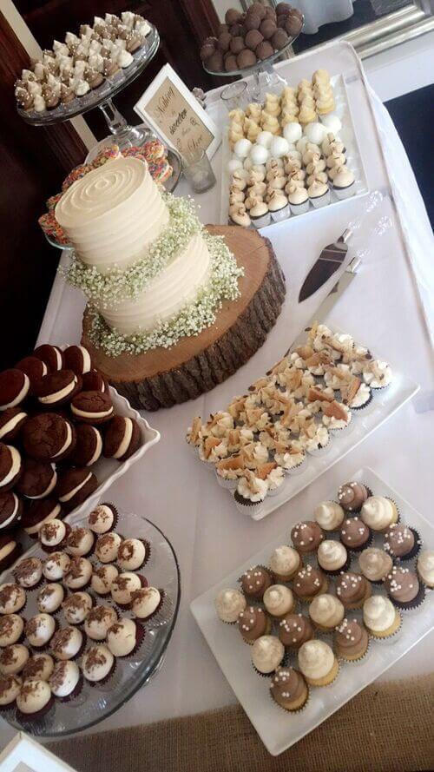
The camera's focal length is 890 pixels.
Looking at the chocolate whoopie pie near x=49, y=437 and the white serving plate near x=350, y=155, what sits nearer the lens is the chocolate whoopie pie.
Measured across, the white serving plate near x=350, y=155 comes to 0.259 m.
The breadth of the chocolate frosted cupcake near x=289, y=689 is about 0.047 m.
